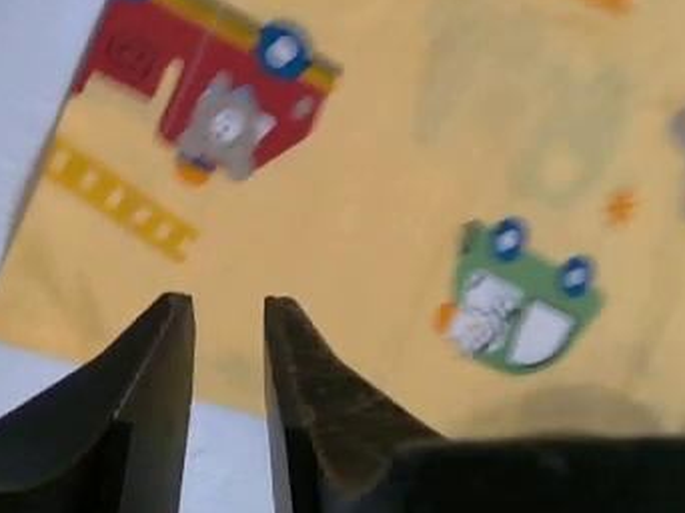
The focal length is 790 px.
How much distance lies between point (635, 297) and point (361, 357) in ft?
0.464

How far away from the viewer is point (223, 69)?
0.246 metres

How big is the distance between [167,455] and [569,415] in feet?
0.971

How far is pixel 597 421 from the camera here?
0.378 m

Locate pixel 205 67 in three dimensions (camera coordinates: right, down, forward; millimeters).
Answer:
(-44, -60, 243)

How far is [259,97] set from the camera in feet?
0.834

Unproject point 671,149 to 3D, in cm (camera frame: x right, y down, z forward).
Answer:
(14.2, -4.7, 35.5)

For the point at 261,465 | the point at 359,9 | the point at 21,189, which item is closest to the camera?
the point at 21,189

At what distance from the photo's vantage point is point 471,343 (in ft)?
1.075

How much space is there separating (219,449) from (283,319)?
171mm

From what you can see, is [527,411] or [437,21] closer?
[437,21]

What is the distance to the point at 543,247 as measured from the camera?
13.12 inches

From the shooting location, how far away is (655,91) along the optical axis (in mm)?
342

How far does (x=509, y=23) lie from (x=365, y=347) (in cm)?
13.3

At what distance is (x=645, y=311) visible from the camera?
374mm

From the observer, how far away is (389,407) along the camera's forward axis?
94mm

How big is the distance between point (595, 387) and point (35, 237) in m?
0.258

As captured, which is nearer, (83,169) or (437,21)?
(83,169)

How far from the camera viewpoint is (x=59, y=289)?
238 millimetres

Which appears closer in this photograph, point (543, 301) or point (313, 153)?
point (313, 153)

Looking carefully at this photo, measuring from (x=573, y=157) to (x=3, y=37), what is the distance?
224 mm

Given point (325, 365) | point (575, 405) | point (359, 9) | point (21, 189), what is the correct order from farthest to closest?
point (575, 405)
point (359, 9)
point (21, 189)
point (325, 365)

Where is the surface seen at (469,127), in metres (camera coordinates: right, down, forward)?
(0.047, -0.049, 0.299)
